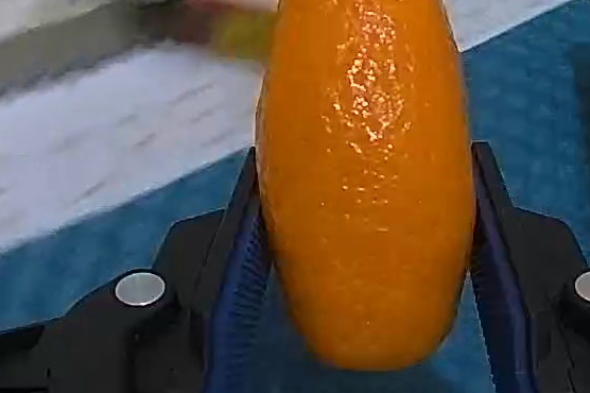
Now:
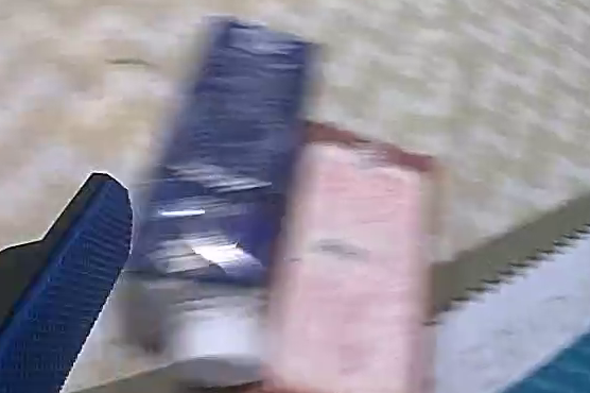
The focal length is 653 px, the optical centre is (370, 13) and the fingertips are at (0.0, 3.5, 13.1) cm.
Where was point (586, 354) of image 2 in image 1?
[552, 26]
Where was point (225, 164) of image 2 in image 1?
out of view
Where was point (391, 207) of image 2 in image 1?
out of view
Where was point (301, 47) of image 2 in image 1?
out of view
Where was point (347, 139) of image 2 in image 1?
out of view
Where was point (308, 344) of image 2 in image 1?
out of view
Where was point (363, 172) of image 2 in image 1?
out of view
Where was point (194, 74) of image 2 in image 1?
out of view
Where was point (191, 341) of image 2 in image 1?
out of view
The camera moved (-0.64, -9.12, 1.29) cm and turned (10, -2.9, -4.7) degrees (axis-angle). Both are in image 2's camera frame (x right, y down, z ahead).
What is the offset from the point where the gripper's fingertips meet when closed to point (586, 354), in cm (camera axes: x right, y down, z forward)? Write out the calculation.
In image 1: (552, 26)
Lens distortion: too large to triangulate
Depth by eye ≈ 25.0 cm
Right of the camera ≈ 9.6 cm
Down from the camera ≈ 15.1 cm
Offset = (right, down, depth) − fingertips = (9.6, 15.1, 25.0) − (0.0, 3.5, 13.1) = (9.6, 11.6, 11.9) cm
Would the fingertips close on that exact spot? no
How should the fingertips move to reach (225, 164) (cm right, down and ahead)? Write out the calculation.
In image 1: out of view, so can't triangulate
Depth by eye ≈ 18.8 cm
Right of the camera ≈ -4.3 cm
Down from the camera ≈ 4.5 cm
Offset = (right, down, depth) − fingertips = (-4.3, 4.5, 18.8) − (0.0, 3.5, 13.1) = (-4.3, 1.0, 5.7) cm
Would the fingertips close on that exact spot? no
